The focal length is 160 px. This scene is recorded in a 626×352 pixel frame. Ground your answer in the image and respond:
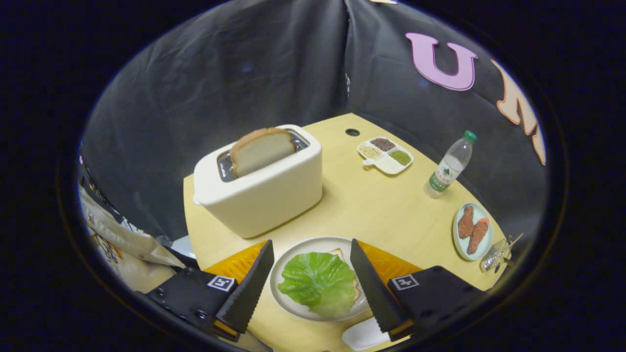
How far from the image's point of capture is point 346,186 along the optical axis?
39.8 cm

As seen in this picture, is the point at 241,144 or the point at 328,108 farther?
the point at 328,108

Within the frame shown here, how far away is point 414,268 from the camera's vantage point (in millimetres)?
77

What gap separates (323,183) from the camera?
15.86 inches

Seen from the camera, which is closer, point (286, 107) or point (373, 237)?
point (373, 237)

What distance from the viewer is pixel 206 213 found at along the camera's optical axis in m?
0.331

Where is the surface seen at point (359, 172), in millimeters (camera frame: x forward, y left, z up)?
(430, -117, 30)

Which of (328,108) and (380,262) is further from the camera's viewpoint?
(328,108)

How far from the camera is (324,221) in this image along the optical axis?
1.091 feet

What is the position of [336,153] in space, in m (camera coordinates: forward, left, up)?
(0.483, -0.058, 0.103)

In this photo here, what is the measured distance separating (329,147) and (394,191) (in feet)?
0.837

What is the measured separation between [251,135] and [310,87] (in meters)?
0.648

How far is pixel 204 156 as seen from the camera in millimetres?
622

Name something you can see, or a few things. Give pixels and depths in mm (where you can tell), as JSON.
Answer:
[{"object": "white plate", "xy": [294, 307]}, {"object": "water bottle", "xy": [449, 166]}, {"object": "green lettuce leaf", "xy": [318, 282]}, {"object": "cream toaster", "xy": [261, 188], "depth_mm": 208}]

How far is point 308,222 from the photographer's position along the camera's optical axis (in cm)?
33.0

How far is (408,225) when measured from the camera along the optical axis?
32.1 cm

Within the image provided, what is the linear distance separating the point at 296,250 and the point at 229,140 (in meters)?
0.645

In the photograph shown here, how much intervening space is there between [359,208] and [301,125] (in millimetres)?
606
